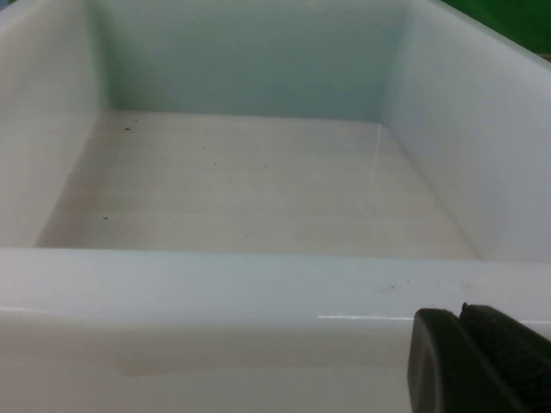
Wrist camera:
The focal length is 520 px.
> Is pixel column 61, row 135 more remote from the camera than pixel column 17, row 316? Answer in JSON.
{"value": true}
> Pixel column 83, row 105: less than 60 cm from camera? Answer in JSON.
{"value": true}
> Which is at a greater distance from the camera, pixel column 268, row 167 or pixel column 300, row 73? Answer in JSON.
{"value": "pixel column 300, row 73"}
